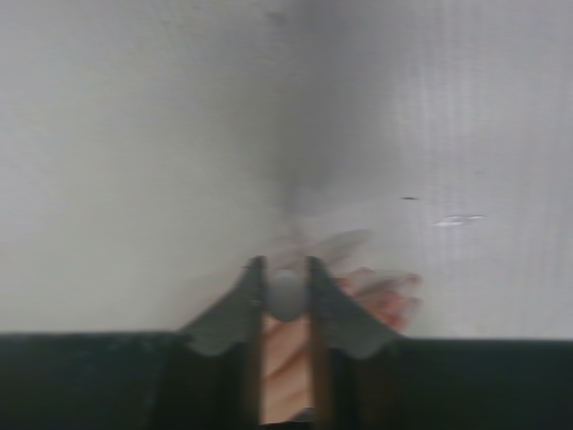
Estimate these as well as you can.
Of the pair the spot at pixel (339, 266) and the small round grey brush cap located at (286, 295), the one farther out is the spot at pixel (339, 266).
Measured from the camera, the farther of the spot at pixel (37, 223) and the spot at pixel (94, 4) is the spot at pixel (37, 223).
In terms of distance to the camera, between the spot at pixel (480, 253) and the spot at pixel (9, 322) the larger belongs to the spot at pixel (9, 322).
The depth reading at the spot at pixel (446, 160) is 5.5 inches.
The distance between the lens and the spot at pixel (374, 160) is 5.7 inches.
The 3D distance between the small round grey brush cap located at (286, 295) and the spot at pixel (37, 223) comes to 6.1 inches.
